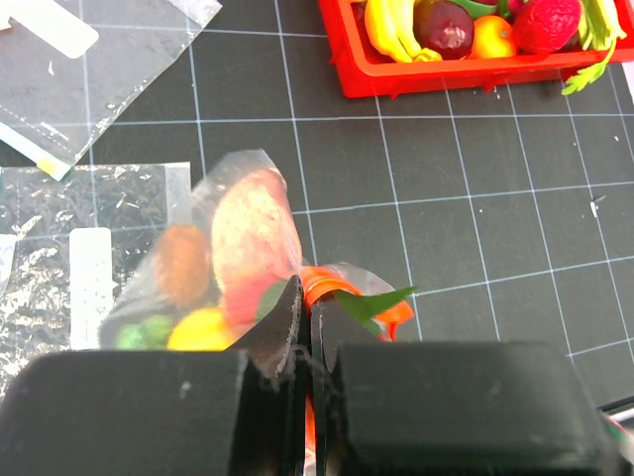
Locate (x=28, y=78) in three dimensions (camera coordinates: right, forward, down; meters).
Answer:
(-0.276, 0.367, -0.154)

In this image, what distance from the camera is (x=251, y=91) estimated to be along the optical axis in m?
0.43

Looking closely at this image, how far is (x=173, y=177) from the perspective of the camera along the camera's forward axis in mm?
390

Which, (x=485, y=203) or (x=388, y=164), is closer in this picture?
(x=388, y=164)

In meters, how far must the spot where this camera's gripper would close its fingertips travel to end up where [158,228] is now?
0.28

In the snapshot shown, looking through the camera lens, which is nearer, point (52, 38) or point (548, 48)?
point (52, 38)

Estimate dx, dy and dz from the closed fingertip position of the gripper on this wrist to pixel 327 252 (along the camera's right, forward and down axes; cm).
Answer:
(1.4, 27.3, -0.5)

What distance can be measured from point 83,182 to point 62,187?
18 millimetres

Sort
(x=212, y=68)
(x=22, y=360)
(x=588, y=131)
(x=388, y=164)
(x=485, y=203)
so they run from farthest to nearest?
(x=588, y=131) → (x=485, y=203) → (x=388, y=164) → (x=212, y=68) → (x=22, y=360)

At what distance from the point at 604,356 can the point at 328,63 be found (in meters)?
0.52

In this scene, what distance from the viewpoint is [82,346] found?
34.1 cm

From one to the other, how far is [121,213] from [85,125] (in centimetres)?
9.4

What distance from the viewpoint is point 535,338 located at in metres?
0.48

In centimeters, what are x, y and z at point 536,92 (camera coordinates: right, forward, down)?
(31.4, 55.3, -21.2)

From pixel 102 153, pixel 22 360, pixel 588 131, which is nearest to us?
pixel 22 360

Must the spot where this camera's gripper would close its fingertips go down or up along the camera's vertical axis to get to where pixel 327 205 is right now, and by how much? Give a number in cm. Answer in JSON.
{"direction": "up", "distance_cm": 5.6}

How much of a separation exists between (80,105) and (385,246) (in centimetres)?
34.5

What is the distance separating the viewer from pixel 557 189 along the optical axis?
53.2 centimetres

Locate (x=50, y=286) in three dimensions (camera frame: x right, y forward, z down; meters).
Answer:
(-0.238, 0.342, 0.041)

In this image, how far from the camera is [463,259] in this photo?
469 mm

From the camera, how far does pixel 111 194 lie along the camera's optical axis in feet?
1.21

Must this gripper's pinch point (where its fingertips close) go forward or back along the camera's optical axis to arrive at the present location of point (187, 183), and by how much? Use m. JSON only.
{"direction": "forward", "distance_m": 0.244}

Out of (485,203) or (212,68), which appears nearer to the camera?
(212,68)

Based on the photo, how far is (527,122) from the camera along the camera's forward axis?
21.20 inches

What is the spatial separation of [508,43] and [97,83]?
0.47 m

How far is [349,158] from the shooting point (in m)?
0.45

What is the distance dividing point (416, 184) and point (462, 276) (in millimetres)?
122
